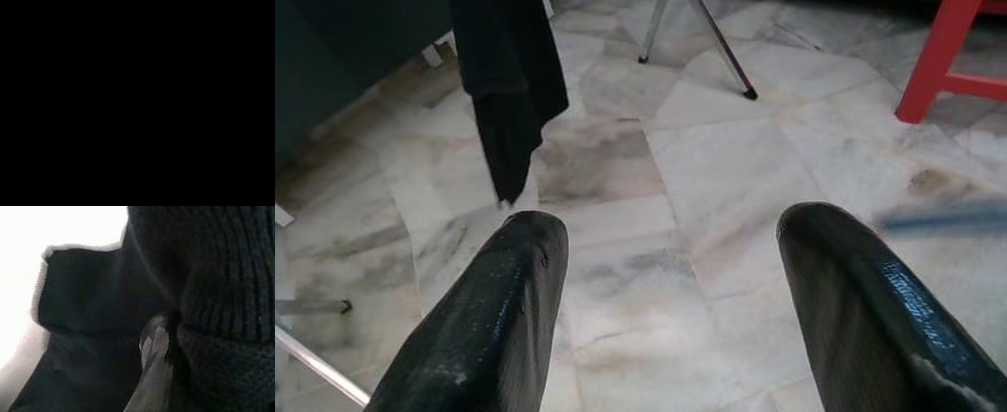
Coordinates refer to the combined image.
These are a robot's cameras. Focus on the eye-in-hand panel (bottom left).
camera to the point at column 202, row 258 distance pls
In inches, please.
I'd say 2.4 in.
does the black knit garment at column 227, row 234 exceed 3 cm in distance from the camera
yes
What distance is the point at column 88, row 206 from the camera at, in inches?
Roughly 25.3 in from the viewpoint.
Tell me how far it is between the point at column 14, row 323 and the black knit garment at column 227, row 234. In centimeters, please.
About 64.2 cm.
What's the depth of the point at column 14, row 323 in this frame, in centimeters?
I'd estimate 65.5 cm.
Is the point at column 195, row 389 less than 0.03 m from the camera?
no
